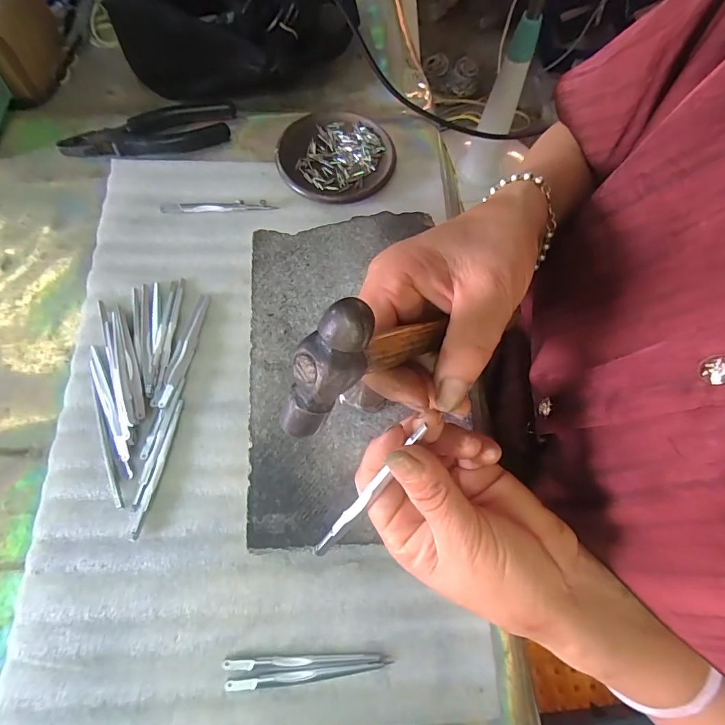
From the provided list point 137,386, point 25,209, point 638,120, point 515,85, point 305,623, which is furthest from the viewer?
point 515,85

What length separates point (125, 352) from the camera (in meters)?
0.33

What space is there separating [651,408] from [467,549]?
10.6cm

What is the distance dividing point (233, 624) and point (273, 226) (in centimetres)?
32.6

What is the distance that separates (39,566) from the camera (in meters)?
0.28

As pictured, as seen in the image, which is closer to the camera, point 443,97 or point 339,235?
point 339,235

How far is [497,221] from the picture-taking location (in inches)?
7.26

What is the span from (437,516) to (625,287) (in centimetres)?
14.7

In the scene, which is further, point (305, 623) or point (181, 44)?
point (181, 44)

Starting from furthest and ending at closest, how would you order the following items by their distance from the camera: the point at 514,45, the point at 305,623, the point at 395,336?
the point at 514,45
the point at 305,623
the point at 395,336

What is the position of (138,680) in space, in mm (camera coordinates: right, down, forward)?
(-147, 209, 264)

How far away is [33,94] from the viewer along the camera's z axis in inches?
16.99

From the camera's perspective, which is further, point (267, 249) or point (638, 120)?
point (267, 249)

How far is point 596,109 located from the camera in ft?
0.87

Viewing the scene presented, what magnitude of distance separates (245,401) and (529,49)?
844mm

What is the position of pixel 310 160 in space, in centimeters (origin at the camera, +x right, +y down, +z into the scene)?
(-5.2, -20.2, 40.1)

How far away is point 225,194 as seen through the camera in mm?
387

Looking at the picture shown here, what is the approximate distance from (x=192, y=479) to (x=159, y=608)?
8.6 cm

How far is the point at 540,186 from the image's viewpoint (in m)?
0.22

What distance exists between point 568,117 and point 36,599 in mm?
497

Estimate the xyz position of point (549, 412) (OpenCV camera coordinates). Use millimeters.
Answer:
(111, 30, 237)

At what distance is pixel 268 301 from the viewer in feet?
0.96

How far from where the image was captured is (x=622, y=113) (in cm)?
25.1
